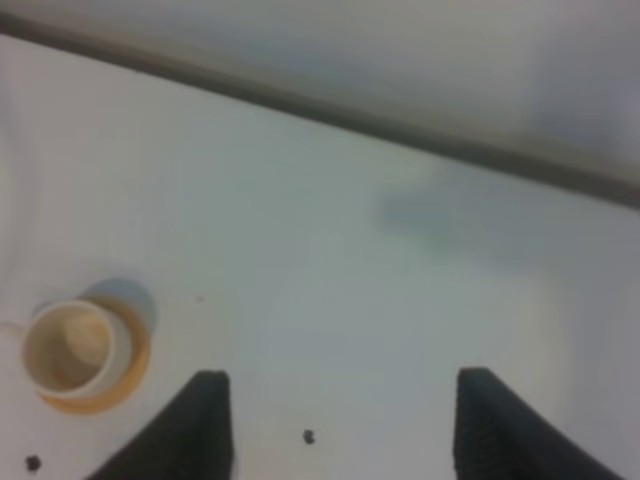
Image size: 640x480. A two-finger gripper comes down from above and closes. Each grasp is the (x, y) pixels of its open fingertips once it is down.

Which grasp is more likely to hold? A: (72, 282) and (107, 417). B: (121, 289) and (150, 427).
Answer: A

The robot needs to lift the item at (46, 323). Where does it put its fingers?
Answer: [[65, 415], [109, 291]]

